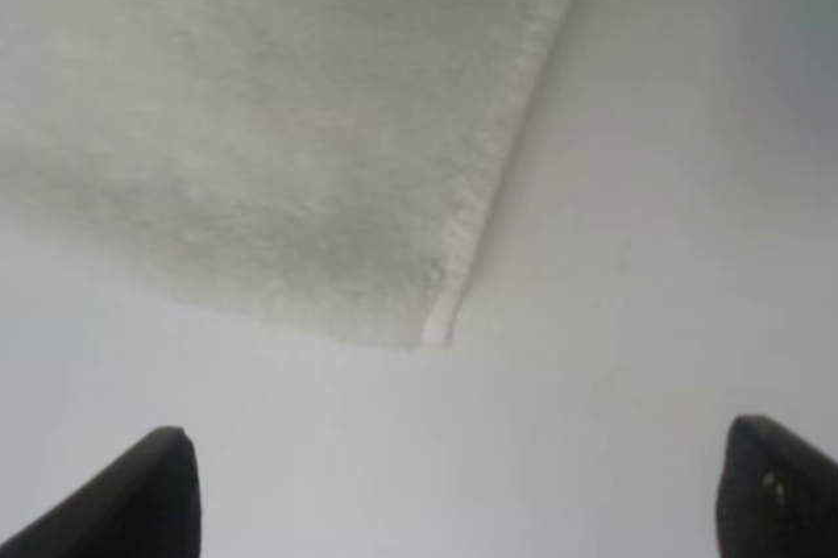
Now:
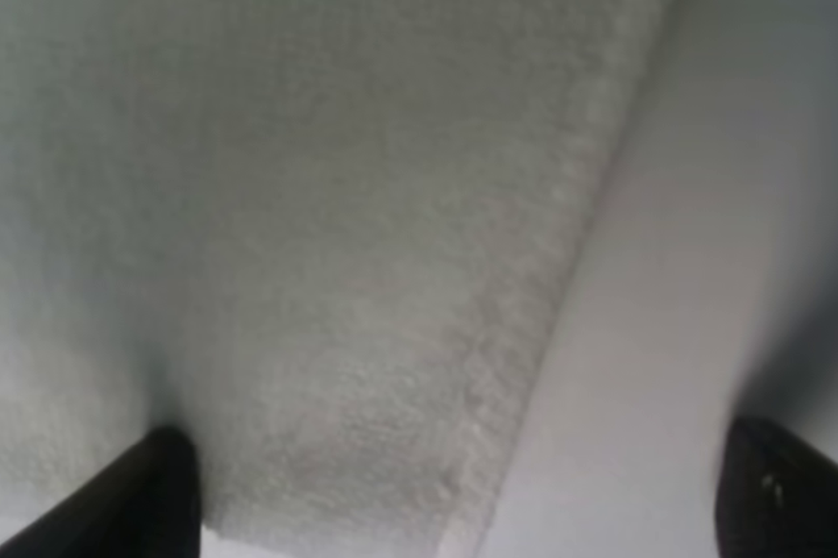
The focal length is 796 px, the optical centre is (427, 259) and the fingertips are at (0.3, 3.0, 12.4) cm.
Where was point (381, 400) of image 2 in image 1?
[387, 200]
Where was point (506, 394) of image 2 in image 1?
[479, 198]
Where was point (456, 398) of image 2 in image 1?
[443, 205]
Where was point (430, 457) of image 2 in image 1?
[423, 248]
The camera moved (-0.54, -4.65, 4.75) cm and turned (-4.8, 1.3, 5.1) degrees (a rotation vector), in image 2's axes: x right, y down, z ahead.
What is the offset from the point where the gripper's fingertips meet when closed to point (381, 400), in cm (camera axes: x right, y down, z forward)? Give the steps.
Match in image 1: (387, 200)
Lens distortion: small
With the camera's turn undone = (387, 200) rotated by (4.8, -1.3, -5.1) degrees = (360, 137)
Disparity in y = 137 - 400 = -263 px
Pixels from centre = 137 - 259 = -122 px
Depth = (focal length * move down - pixels from centre * move ahead) / disparity = (796 * (-4.65) - (-122) * 4.75) / (-263) = (-3701.4 - (-579.5)) / (-263) = -3121.9 / (-263) = 11.9 cm
Right of the camera = (x - centre x) * depth / focal length = (381 - 427) * 11.9 / 796 = -0.7 cm
Down from the camera = (y - centre y) * depth / focal length = (400 - 259) * 11.9 / 796 = 2.1 cm
From the fingertips = (right, down, depth) - fingertips = (-0.7, 2.1, 11.9) - (0.3, 3.0, 12.4) = (-1.0, -0.9, -0.5) cm
Would closing now pinch that exact spot? maybe
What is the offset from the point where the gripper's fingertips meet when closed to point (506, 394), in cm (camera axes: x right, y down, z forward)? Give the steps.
Match in image 1: (479, 198)
Lens distortion: small
With the camera's turn undone = (479, 198) rotated by (4.8, -1.3, -5.1) degrees = (453, 127)
Disparity in y = 127 - 394 = -267 px
Pixels from centre = 127 - 259 = -132 px
Depth = (focal length * move down - pixels from centre * move ahead) / disparity = (796 * (-4.65) - (-132) * 4.75) / (-267) = (-3701.4 - (-627)) / (-267) = -3074.4 / (-267) = 11.5 cm
Right of the camera = (x - centre x) * depth / focal length = (506 - 427) * 11.5 / 796 = 1.1 cm
Down from the camera = (y - centre y) * depth / focal length = (394 - 259) * 11.5 / 796 = 2.0 cm
From the fingertips = (right, down, depth) - fingertips = (1.1, 2.0, 11.5) - (0.3, 3.0, 12.4) = (0.8, -1.0, -0.9) cm
Would closing now pinch that exact spot? maybe
